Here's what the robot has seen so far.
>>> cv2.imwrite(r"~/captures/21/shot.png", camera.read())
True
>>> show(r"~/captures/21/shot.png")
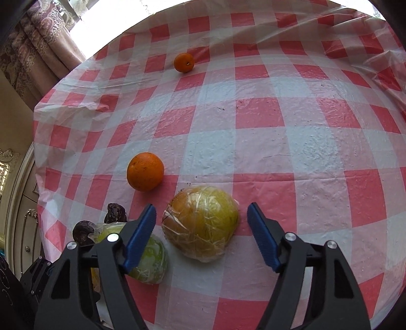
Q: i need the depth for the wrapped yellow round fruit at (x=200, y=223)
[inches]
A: I'd say 3.9 inches.
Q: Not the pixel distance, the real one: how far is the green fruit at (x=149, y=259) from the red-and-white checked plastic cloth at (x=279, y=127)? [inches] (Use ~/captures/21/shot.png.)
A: Roughly 6.7 inches in a straight line.
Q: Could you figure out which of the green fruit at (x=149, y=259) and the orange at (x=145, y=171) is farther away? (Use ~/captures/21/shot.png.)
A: The orange is further.
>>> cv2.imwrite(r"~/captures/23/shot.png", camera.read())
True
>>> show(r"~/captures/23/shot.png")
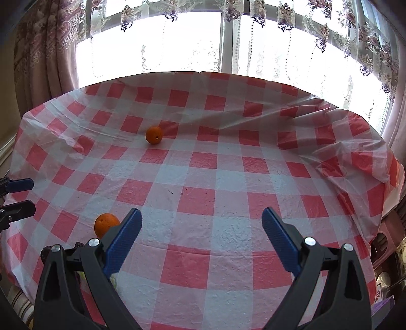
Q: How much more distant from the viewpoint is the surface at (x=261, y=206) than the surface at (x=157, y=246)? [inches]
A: 2.3 inches behind.
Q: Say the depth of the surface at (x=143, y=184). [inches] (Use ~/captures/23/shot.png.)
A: Somewhere near 10.8 inches.
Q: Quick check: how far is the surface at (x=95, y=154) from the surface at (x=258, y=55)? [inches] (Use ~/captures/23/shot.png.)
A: ~23.3 inches
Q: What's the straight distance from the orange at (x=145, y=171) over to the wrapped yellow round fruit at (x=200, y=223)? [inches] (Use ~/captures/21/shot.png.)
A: Approximately 3.0 inches.
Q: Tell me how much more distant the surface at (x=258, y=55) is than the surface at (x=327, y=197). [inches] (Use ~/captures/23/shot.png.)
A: Close to 6.3 inches.
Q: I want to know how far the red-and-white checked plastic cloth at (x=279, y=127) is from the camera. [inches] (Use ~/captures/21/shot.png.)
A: Maybe 6.0 inches.
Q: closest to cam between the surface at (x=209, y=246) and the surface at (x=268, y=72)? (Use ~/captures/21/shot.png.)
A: Going with the surface at (x=209, y=246).
